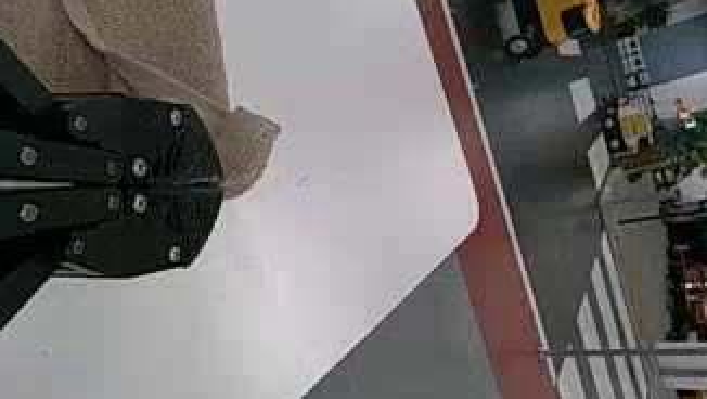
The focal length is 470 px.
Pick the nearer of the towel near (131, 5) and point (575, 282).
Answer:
the towel near (131, 5)
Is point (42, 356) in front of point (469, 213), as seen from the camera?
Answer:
yes
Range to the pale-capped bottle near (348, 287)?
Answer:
no pale-capped bottle visible
